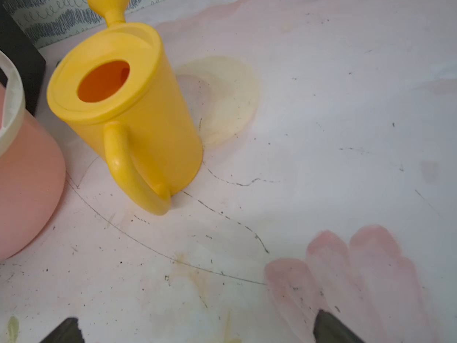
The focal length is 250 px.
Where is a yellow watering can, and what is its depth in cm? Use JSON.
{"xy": [126, 65], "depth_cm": 18.1}
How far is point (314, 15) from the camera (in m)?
0.324
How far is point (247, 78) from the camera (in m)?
0.305
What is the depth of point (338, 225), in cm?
20.2
